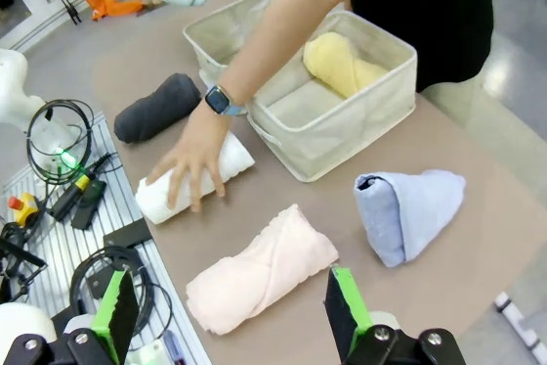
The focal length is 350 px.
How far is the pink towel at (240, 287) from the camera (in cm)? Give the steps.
Real span ≈ 20.6 cm
Edges: (198, 320), (314, 231)
Span in the image = √((314 − 198)² + (320 − 231)²) = 146 px
Depth = focal length × real span ÷ span in the image = 350 × 20.6 ÷ 146 = 49.4 cm
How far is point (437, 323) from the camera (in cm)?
42.2
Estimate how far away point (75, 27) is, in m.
3.589
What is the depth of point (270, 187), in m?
0.635
